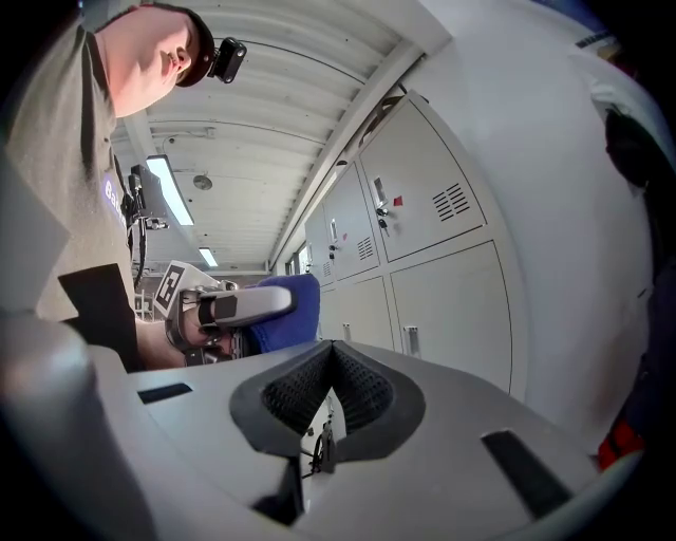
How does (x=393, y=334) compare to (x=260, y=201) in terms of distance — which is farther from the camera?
(x=260, y=201)

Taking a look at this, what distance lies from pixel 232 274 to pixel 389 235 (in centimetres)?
391.4

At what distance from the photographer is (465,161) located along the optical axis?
0.235 meters

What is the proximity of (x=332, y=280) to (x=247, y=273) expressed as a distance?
11.335 ft

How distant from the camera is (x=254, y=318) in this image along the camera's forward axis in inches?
4.93

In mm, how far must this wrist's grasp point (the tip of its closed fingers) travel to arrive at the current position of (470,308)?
300

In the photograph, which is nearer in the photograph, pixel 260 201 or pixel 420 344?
pixel 420 344

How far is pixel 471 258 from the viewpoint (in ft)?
0.819

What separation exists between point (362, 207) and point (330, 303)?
44.9 centimetres

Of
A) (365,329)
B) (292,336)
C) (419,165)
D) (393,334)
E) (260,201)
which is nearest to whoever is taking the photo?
(292,336)

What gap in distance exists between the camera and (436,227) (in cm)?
31.0

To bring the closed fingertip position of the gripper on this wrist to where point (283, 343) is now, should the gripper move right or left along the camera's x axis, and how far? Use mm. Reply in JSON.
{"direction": "left", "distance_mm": 38}

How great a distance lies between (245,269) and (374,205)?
3.760m

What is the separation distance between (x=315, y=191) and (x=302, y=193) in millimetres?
202

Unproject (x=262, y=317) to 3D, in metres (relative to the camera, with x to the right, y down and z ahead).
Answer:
(-0.064, 0.044, 0.126)

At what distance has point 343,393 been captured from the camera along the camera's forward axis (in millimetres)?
88

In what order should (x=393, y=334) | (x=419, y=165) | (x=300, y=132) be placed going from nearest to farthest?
(x=419, y=165), (x=393, y=334), (x=300, y=132)

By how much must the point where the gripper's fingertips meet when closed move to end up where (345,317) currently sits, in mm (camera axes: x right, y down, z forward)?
(44, 151, 516)

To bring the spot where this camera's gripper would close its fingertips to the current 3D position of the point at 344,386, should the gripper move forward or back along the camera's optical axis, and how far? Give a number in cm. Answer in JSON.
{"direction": "back", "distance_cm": 1.9}

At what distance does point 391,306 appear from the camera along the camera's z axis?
0.424 meters

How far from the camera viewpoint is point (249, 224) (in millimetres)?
2548

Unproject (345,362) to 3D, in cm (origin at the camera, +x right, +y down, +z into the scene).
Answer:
(0.6, 5.8, 8.8)

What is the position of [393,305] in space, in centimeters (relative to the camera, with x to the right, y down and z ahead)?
(15.6, 10.8, 41.8)

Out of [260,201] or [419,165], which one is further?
[260,201]

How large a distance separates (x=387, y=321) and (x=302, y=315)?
36.9cm

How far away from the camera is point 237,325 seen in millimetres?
126

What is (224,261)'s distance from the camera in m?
3.590
